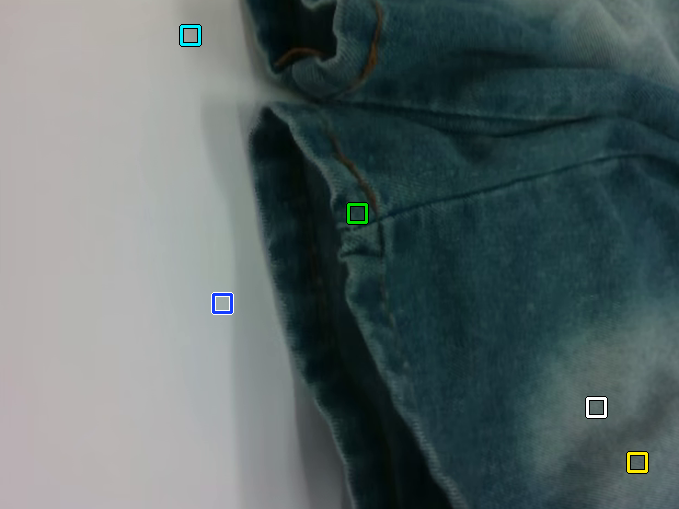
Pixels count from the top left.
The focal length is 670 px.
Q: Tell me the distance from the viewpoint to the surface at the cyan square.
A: 189 mm
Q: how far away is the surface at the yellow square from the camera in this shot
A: 247 mm
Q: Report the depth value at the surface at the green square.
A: 191 mm
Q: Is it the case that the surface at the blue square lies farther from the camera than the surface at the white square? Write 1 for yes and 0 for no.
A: 0
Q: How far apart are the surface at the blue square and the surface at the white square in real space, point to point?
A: 145 mm
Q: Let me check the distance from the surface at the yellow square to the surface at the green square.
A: 147 mm
